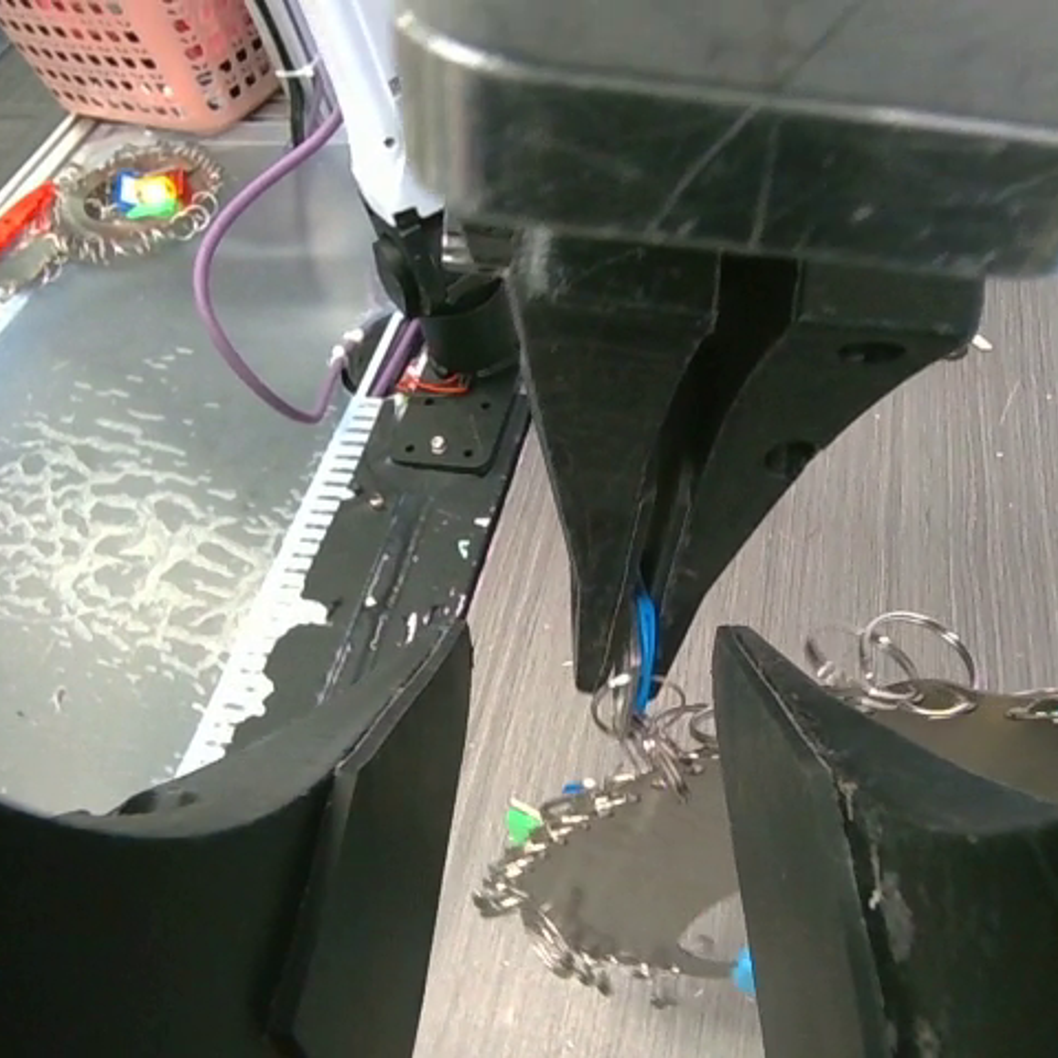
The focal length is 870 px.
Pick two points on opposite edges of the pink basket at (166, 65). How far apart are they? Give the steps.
Physical span ≈ 22.7 cm
Opposite edges: (34, 67), (270, 67)
Apparent span = 270 - 34 = 236 px
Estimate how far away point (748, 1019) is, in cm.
36.5
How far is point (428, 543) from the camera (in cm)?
52.4
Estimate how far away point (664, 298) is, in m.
0.094
